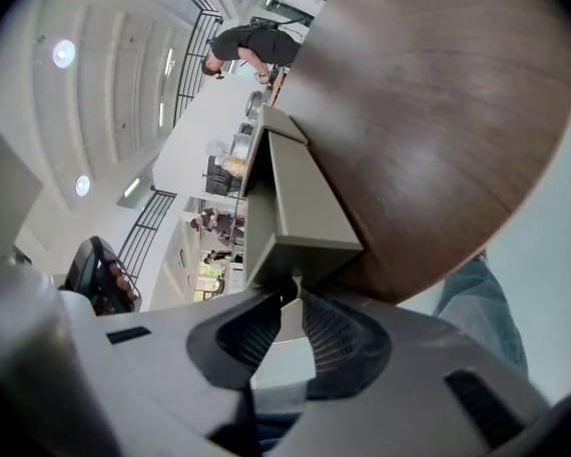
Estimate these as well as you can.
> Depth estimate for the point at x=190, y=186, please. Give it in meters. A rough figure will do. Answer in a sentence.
Seen from the camera, the point at x=190, y=186 lies at a depth of 4.47 m.
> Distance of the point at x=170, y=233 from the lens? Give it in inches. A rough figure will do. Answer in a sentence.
The range from the camera to the point at x=170, y=233 is 152 in.
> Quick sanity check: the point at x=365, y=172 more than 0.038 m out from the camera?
yes
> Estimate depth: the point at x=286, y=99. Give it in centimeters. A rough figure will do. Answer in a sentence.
The point at x=286, y=99 lies at roughly 37 cm from the camera.
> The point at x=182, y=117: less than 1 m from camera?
no
